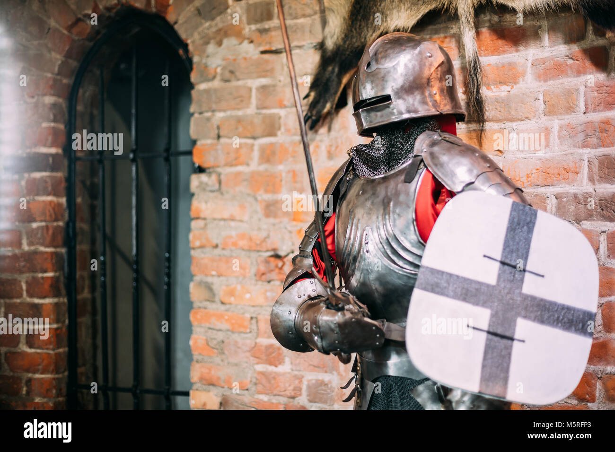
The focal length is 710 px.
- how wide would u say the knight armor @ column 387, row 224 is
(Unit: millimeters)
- about 550 mm
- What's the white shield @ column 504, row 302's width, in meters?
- about 0.488 m
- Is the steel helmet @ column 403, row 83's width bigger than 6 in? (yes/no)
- yes
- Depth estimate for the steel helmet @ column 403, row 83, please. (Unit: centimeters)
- about 179.2 cm
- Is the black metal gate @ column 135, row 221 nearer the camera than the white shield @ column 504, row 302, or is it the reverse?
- the white shield
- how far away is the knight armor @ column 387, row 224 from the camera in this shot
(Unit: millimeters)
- about 1762 mm
